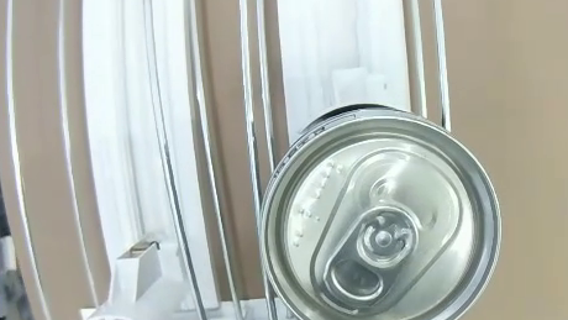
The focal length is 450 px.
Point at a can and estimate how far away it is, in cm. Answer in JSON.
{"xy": [382, 226], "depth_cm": 9.9}
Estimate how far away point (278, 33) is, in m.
0.222
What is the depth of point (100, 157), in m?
0.231
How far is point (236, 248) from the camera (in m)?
0.249
